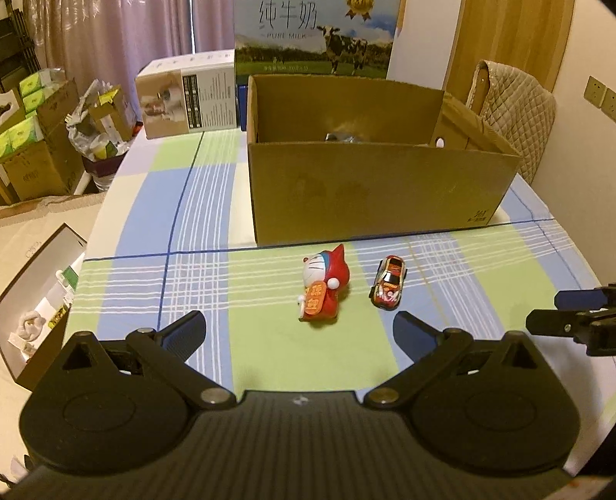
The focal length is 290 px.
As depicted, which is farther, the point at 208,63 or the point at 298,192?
the point at 208,63

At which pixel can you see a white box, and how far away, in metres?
(186,99), 0.438 metres

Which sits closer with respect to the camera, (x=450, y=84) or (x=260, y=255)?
(x=260, y=255)

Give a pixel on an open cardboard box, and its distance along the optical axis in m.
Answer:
(370, 195), 0.289 m

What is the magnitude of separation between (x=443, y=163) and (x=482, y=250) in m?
0.158

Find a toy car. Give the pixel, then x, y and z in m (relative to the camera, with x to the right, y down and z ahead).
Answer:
(389, 282), at (0.090, 0.039, 0.280)

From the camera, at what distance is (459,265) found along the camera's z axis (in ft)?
1.056

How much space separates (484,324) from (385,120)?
35.7cm

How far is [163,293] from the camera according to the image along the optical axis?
0.277m

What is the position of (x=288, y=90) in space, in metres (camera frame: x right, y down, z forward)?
(-0.017, -0.229, 0.388)

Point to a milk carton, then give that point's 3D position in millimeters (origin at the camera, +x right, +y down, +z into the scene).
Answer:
[314, 35], at (23, -340, 381)

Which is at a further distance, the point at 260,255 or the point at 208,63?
the point at 208,63

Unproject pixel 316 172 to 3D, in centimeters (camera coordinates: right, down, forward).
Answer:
(1.5, -6.5, 25.7)

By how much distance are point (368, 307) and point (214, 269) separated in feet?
0.549

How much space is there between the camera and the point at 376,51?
408 mm

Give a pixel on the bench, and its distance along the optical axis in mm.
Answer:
(162, 230), 332 mm

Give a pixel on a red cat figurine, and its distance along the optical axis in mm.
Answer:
(322, 286), 247 mm

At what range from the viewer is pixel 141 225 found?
1.101ft

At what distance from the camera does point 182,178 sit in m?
0.401

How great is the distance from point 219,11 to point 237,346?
58.43 inches

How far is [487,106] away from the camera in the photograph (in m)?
0.623

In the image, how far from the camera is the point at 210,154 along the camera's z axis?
1.460ft

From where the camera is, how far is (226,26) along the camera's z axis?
108.5cm
